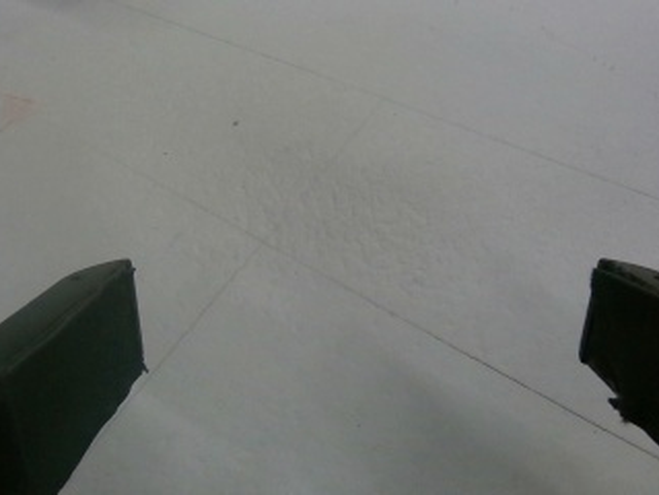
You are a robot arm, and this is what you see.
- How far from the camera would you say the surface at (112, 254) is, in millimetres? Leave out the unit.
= 169
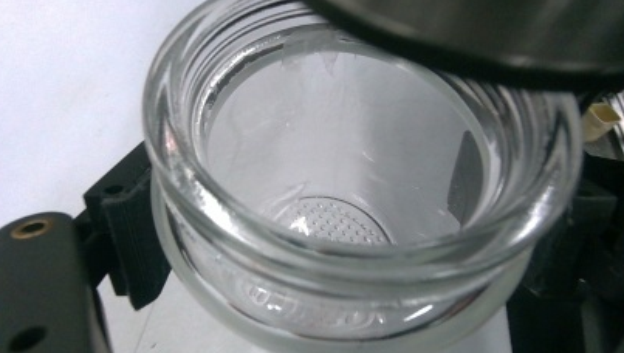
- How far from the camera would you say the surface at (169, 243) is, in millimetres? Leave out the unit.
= 80
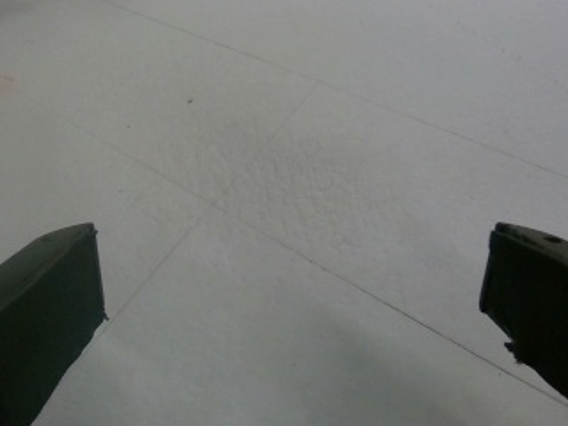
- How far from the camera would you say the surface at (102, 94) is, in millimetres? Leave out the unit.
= 203
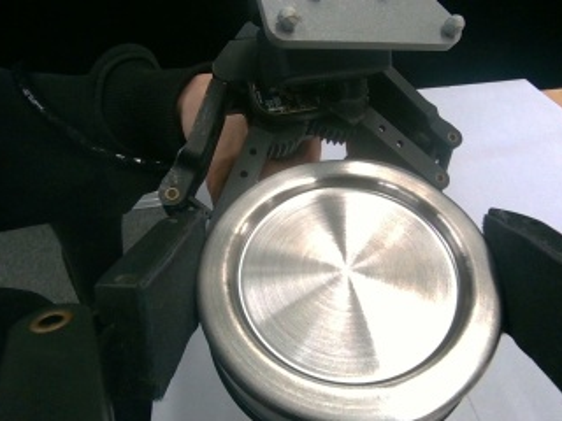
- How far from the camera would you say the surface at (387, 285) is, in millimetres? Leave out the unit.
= 78
